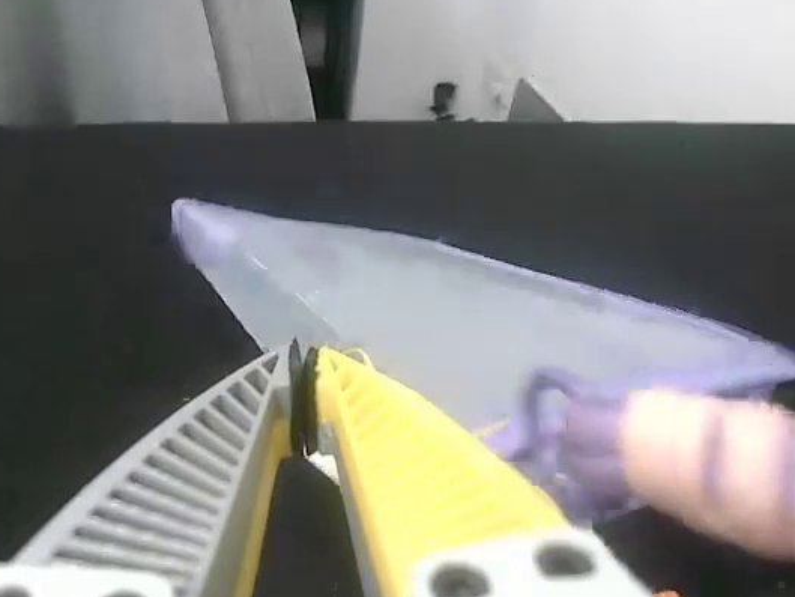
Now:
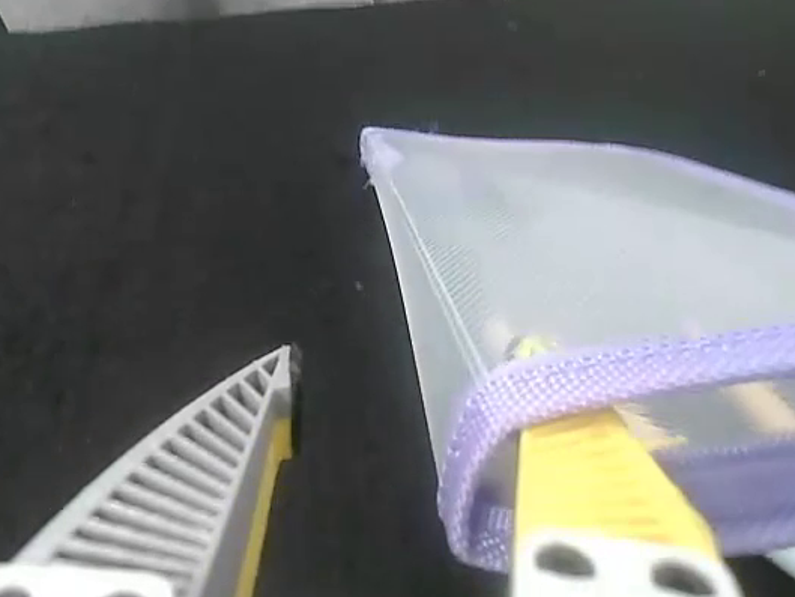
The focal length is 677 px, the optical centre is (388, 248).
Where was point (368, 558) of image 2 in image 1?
out of view
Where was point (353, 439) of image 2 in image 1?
hidden
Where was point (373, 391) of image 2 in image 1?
hidden
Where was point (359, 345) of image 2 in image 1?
hidden
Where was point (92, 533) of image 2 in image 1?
on the gripper
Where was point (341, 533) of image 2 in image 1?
out of view
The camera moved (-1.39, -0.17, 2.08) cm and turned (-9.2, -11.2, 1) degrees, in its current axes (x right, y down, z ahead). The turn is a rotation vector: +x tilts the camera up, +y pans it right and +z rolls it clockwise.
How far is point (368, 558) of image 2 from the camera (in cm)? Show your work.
Same point in image 1: out of view, so can't triangulate
Depth by eye ≈ 21.8 cm
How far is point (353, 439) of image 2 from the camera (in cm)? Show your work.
Same point in image 1: hidden, so can't triangulate
Depth by eye ≈ 25.0 cm
